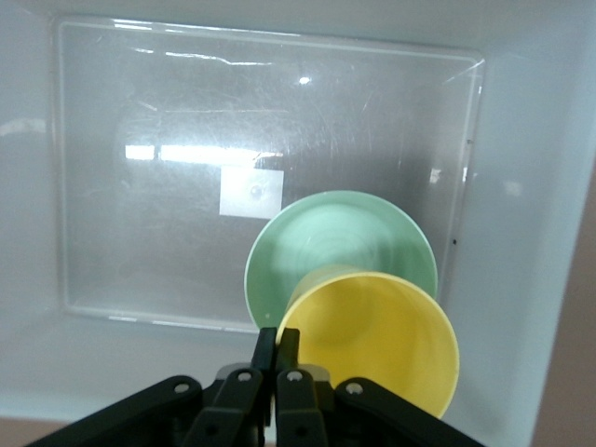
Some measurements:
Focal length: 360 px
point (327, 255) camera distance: 266 millimeters.
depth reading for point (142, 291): 280 millimeters.
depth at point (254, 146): 260 millimeters.
